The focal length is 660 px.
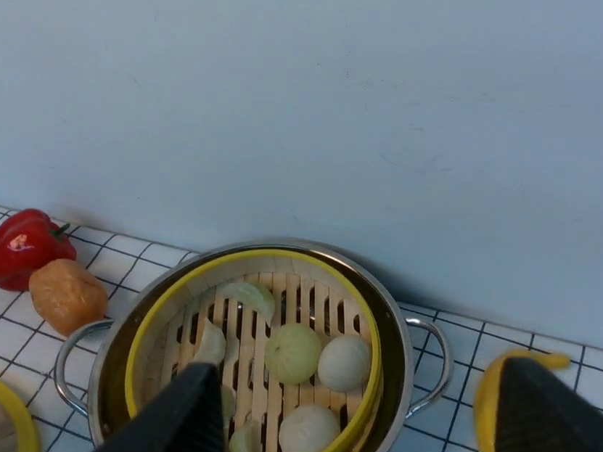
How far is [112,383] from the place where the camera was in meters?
0.577

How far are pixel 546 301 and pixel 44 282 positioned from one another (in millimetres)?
492

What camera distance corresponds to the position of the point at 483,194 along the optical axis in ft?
1.728

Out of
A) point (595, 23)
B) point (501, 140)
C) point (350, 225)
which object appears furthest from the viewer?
point (350, 225)

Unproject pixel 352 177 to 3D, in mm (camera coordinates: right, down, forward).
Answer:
(44, -42, 568)

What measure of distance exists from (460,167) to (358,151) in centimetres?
8.5

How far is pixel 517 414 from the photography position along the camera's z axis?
4.11 inches

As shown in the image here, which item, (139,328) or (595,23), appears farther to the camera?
(139,328)

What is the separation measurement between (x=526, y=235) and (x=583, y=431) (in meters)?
0.485

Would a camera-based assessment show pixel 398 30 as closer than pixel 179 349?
Yes

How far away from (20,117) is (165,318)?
0.262m

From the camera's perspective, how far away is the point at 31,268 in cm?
71.4

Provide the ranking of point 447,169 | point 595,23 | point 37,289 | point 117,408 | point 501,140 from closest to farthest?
point 595,23 → point 501,140 → point 447,169 → point 117,408 → point 37,289

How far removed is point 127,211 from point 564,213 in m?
0.465

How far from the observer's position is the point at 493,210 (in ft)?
1.762

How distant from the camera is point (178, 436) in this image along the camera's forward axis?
92 millimetres

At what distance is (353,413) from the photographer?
53.2 cm

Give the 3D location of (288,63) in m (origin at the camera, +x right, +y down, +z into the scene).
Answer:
(-0.010, -0.122, 0.498)

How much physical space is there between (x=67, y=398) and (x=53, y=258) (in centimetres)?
17.4

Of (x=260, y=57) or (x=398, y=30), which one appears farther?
(x=260, y=57)

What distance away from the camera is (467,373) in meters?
0.621

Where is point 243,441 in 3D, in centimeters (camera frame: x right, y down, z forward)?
(-4.5, 16.7, 51.1)

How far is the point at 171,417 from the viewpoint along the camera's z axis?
0.309 feet
